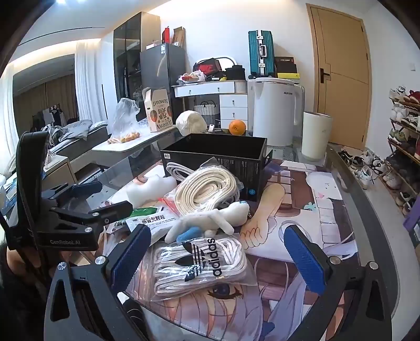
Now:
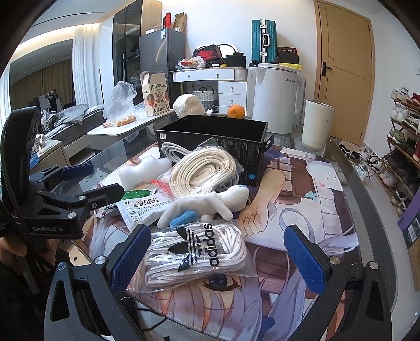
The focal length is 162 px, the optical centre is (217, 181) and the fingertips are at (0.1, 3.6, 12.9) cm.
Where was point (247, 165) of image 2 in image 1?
[247, 182]
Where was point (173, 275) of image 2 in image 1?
[180, 285]
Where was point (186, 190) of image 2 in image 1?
[191, 207]
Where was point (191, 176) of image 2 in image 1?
[194, 194]
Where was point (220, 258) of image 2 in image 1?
[222, 269]
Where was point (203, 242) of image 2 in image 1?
[206, 255]
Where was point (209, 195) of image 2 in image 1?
[212, 212]
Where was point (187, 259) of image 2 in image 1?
[193, 270]
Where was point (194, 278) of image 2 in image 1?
[199, 287]
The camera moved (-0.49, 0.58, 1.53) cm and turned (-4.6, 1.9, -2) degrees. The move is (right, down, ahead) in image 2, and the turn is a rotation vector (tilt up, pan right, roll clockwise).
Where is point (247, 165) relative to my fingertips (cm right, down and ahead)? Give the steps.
In image 1: (247, 182)
Lens distortion: small
Corrected for the turn = (247, 182) rotated by (4.6, -1.9, 2) degrees = (242, 170)
Disparity in x = 242 - 247 = -5 px, too small to triangulate
Depth ~ 23.2 cm
Right of the camera = (x - centre x) * depth / focal length = (247 - 217) * 23.2 / 162 = 4.3 cm
Down from the camera = (y - centre y) * depth / focal length = (165 - 181) * 23.2 / 162 = -2.3 cm
From the fingertips = (right, down, depth) - fingertips = (4.3, -2.3, 23.2) - (0.1, 3.6, 12.9) = (4.2, -5.9, 10.3) cm
Would the fingertips close on that exact spot? no
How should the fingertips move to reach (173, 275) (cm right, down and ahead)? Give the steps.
In image 1: (180, 285)
Lens distortion: too large to triangulate
Depth ~ 12.0 cm
Right of the camera ~ -3.9 cm
Down from the camera ~ 8.2 cm
From the fingertips = (right, down, depth) - fingertips = (-3.9, 8.2, 12.0) - (0.1, 3.6, 12.9) = (-4.0, 4.6, -0.9) cm
Would the fingertips close on that exact spot? no
